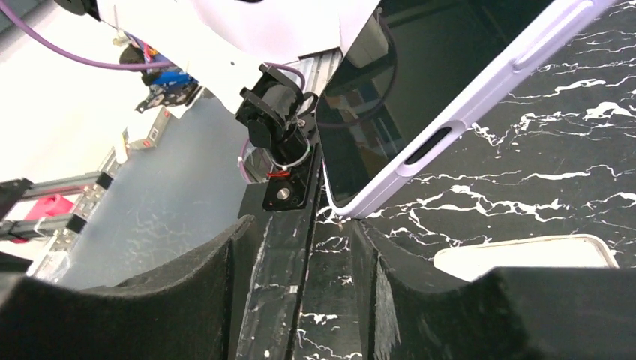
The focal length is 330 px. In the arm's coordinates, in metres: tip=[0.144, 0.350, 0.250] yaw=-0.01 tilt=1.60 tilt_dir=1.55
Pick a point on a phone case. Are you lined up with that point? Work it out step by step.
Phone case: pixel (566, 16)
Where the gripper would land if lowered straight down: (393, 351)
Gap right in the image ≈ 0.090 m
Gap up in the image ≈ -0.016 m (measured parallel to the ground, though from here the point appears above the landing spot)
Image right, in the arm's axes = (cos(yaw), sin(yaw)) = (cos(-0.01), sin(-0.01)) = (1.000, -0.010)
Image up, in the arm's axes = (-sin(yaw), cos(yaw)) = (0.010, 1.000)
Move = gap right × image right + gap up × image up = 0.090 × (1.000, -0.010) + (-0.016) × (0.010, 1.000) = (0.090, -0.017) m
Goal = tip + move = (0.144, 0.350) + (0.090, -0.017) = (0.234, 0.333) m
Distance to move = √(0.090² + (-0.017)²) = 0.092 m
Lined up (within 0.02 m)? 0.092 ≥ 0.02, so no
